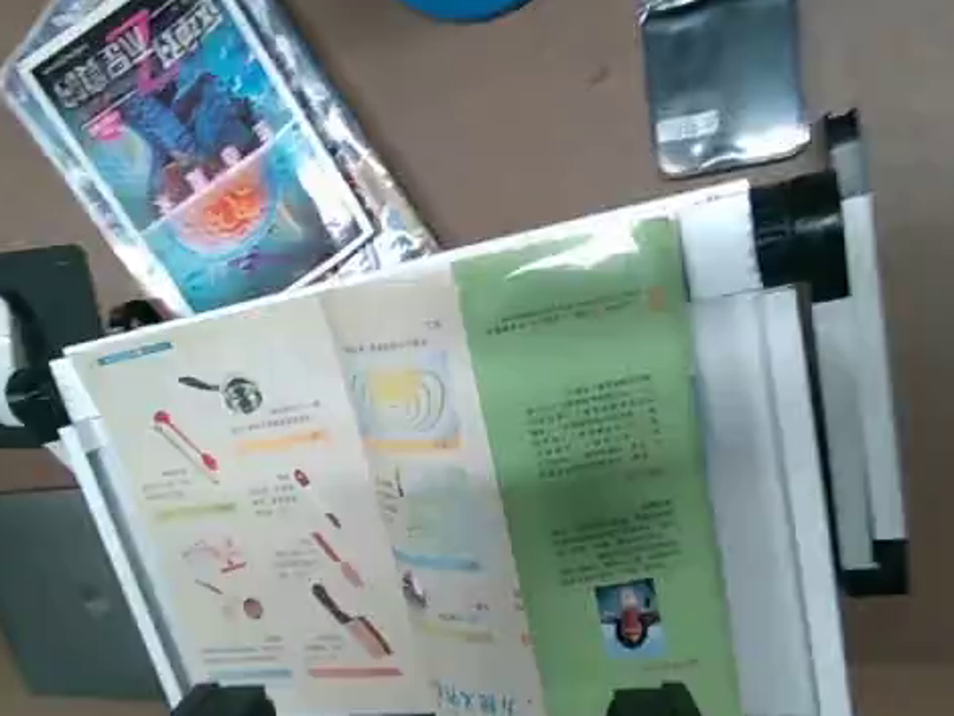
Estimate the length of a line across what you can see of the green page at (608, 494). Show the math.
Actual size ≈ 8.5 cm
Edges: (506, 514), (703, 476)
Size in pixels = sqrt((703 - 506)^2 + (514 - 476)^2) = 201 px
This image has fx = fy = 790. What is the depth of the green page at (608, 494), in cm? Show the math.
Depth = focal length * actual size / size in pixels = 790 * 8.5 / 201 = 33.4 cm
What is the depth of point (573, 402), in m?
0.324
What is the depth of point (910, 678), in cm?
46.3
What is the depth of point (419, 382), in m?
0.341
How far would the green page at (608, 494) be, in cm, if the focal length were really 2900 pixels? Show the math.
Depth = focal length * actual size / size in pixels = 2900 * 8.5 / 201 = 122.6 cm
